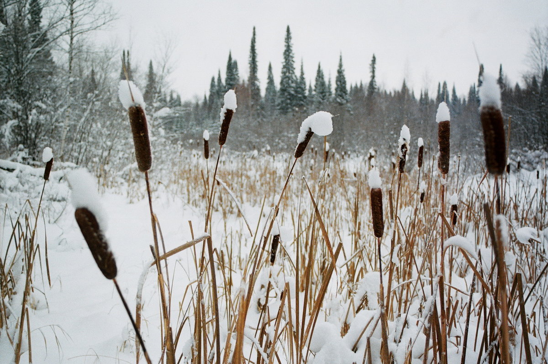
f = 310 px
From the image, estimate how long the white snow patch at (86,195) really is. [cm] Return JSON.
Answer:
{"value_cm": 11.9}
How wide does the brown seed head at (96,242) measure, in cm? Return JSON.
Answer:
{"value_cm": 3.3}
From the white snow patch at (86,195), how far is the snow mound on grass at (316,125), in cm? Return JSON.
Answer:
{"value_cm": 63.4}
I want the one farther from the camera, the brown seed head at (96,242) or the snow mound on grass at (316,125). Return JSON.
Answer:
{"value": "snow mound on grass"}
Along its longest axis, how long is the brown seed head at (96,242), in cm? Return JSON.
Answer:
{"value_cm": 13.8}
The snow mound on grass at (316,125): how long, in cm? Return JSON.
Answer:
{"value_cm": 12.7}
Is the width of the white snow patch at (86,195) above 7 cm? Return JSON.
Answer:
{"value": false}
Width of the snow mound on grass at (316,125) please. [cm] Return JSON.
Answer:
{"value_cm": 7.4}
